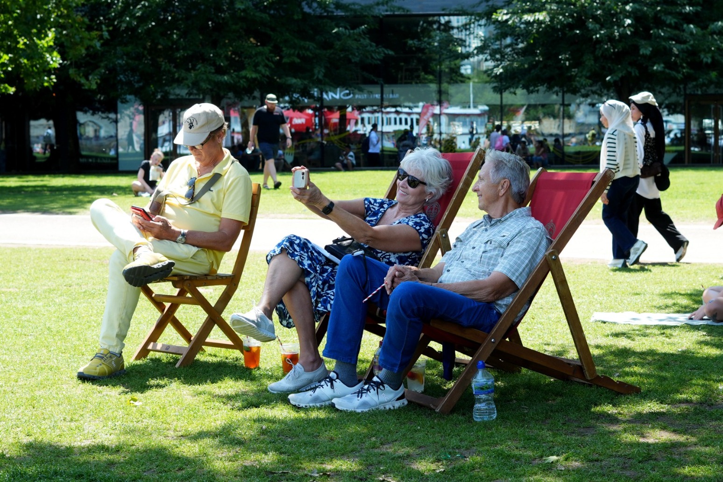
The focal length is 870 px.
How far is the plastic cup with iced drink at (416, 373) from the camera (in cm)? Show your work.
Edges: (419, 358), (416, 391)
Actual size ~ 17.7 cm
Size in the image = sqrt((419 - 416)**2 + (391 - 358)**2) = 33 px
Depth = focal length * actual size / size in the image = 870 * 17.7 / 33 = 466.6 cm
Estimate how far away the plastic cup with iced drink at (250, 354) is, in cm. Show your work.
Edges: (250, 336), (250, 368)
Actual size ~ 18.9 cm
Size in the image = 368 - 336 = 32 px
Depth = focal length * actual size / size in the image = 870 * 18.9 / 32 = 513.8 cm
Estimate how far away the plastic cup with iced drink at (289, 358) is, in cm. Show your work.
Edges: (286, 343), (288, 372)
Actual size ~ 17.0 cm
Size in the image = sqrt((288 - 286)**2 + (372 - 343)**2) = 29 px
Depth = focal length * actual size / size in the image = 870 * 17.0 / 29 = 510.0 cm
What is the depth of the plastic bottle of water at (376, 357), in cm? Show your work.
Edges: (379, 340), (378, 374)
Actual size ~ 17.2 cm
Size in the image = sqrt((379 - 378)**2 + (374 - 340)**2) = 34 px
Depth = focal length * actual size / size in the image = 870 * 17.2 / 34 = 440.1 cm
